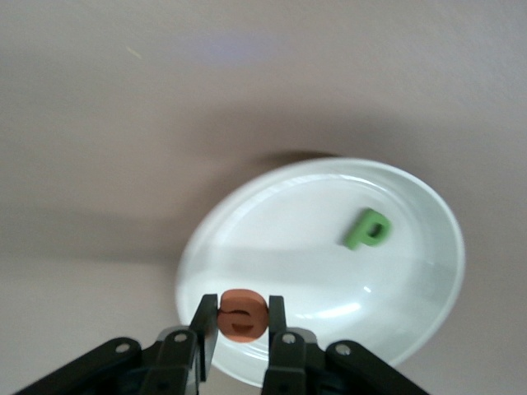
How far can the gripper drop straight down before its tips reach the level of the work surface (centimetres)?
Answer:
6.9
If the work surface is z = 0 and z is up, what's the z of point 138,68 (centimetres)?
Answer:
0.0
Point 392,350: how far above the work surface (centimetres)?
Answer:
2.0
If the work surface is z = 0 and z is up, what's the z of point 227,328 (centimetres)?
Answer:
7.9
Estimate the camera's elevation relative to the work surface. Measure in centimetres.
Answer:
19.5
